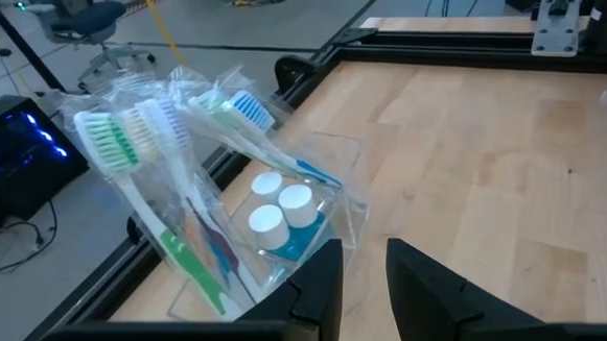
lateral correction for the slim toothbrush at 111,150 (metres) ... 0.104 left
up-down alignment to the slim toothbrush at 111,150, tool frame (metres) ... 0.023 up
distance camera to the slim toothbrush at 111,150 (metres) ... 0.144
